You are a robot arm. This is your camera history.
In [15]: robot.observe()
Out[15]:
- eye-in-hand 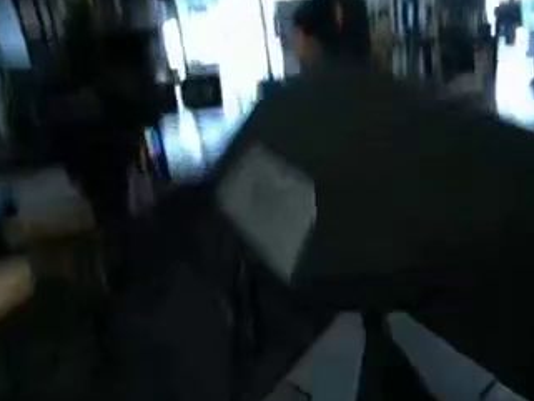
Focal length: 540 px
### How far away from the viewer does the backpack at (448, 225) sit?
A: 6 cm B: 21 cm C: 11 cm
B

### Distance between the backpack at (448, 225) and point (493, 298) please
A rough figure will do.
3 cm

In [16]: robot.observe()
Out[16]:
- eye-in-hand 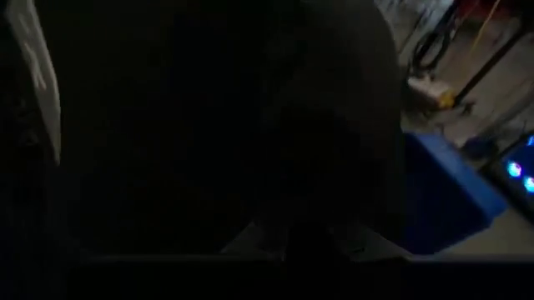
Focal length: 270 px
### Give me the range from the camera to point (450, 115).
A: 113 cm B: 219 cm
B

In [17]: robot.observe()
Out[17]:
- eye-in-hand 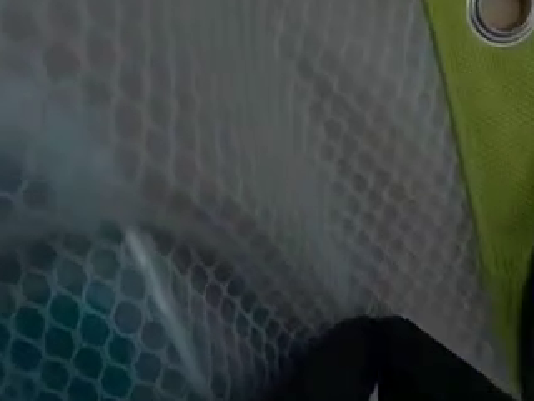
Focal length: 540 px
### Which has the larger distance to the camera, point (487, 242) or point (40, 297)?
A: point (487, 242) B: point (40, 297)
A

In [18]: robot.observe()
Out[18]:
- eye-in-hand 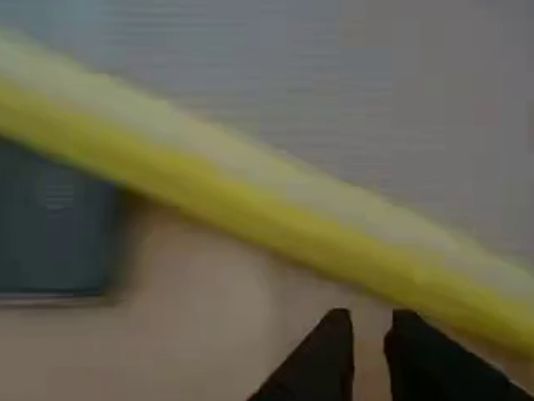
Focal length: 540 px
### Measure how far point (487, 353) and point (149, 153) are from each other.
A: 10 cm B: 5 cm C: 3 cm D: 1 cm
A

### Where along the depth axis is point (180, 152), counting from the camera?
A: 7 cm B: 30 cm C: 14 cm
C

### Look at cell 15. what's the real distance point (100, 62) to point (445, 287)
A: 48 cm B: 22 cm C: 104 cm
A

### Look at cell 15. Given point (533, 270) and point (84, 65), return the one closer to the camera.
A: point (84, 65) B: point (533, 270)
B

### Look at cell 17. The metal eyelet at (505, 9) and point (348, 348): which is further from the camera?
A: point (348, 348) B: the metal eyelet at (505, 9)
B

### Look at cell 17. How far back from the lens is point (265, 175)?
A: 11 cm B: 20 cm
A

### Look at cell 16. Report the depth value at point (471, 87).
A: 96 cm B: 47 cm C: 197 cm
C

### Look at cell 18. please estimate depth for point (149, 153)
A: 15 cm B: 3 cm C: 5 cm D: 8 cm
A

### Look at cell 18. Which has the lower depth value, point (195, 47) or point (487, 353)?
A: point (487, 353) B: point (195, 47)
A

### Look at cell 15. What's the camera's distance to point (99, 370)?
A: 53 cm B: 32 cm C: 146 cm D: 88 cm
B

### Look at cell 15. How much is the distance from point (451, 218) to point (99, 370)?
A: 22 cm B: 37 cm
A

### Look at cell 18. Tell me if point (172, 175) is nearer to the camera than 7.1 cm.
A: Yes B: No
B

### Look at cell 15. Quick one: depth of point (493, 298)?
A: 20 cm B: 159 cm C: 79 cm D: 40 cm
A

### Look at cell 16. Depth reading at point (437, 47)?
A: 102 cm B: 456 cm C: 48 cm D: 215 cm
D

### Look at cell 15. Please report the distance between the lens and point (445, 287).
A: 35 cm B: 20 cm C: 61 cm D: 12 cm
B

